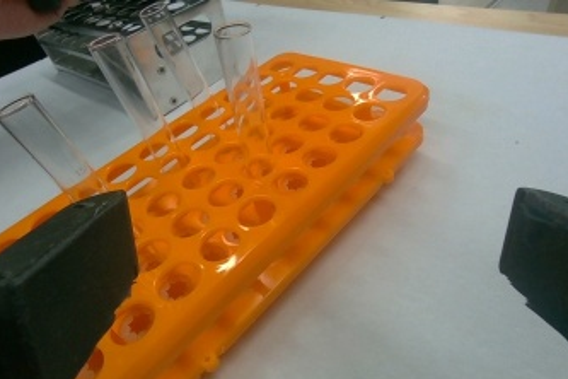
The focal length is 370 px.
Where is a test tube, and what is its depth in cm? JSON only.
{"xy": [24, 118], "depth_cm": 13.0}
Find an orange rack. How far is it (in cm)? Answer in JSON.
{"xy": [239, 214], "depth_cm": 17.1}
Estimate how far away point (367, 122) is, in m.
0.201
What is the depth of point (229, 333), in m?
0.160
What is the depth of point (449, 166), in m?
0.236
